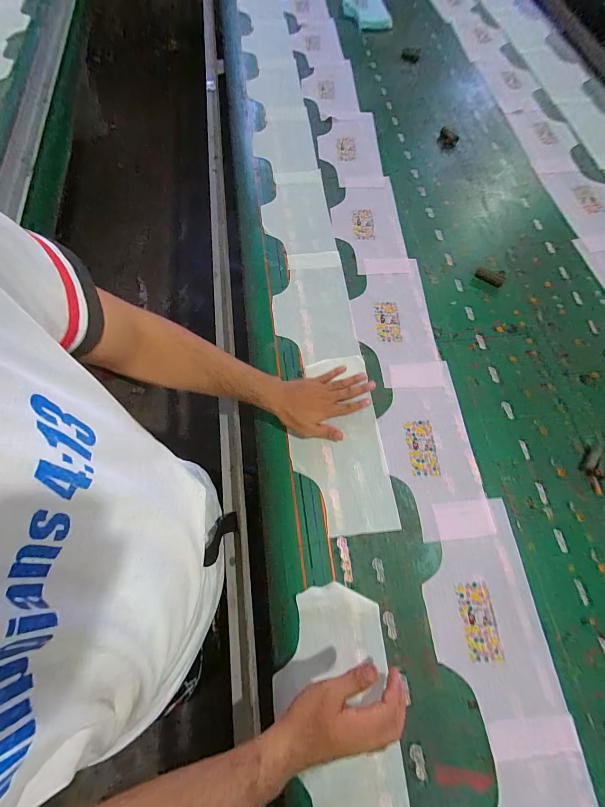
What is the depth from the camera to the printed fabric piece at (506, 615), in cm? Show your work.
Edges: (491, 498), (572, 753)
Actual span across the line of sight ≈ 40.0 cm
Span in the image = √((572 − 491)² + (753 − 498)²) = 268 px
Focal length ≈ 320 px
Distance from the camera = focal length × actual span / span in the image = 320 × 40.0 / 268 = 47.8 cm
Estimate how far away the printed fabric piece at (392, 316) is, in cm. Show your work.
Edges: (407, 260), (439, 387)
Actual span across the line of sight ≈ 27.7 cm
Span in the image = √((439 − 407)² + (387 − 260)²) = 131 px
Distance from the camera = focal length × actual span / span in the image = 320 × 27.7 / 131 = 67.7 cm
